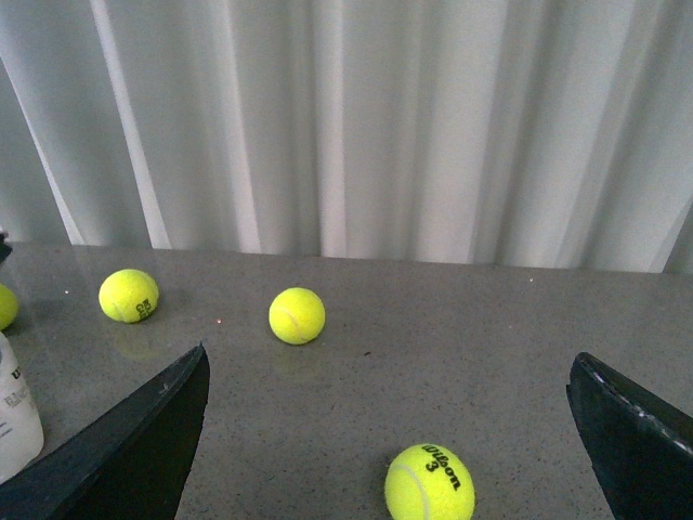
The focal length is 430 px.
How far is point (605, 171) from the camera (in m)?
0.644
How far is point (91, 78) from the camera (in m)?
0.612
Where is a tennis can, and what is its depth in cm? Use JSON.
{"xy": [16, 416], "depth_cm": 35.8}
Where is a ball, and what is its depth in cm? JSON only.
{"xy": [430, 484], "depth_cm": 30.0}
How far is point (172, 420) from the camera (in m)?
0.082
